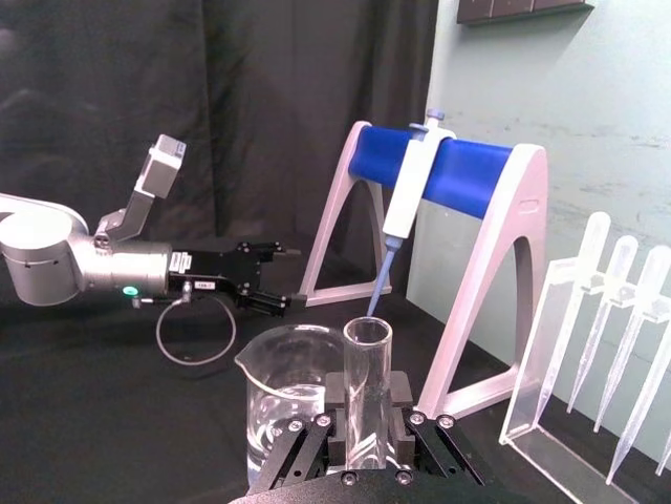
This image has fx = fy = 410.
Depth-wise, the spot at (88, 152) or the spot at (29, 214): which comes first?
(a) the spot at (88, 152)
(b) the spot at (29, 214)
b
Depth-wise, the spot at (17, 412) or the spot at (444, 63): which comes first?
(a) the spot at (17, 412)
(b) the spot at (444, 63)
a
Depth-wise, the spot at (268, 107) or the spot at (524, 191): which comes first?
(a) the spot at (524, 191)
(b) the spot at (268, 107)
a
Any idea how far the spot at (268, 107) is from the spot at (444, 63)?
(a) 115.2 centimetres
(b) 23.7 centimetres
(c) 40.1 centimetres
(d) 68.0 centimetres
c
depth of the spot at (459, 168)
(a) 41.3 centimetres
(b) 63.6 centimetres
a
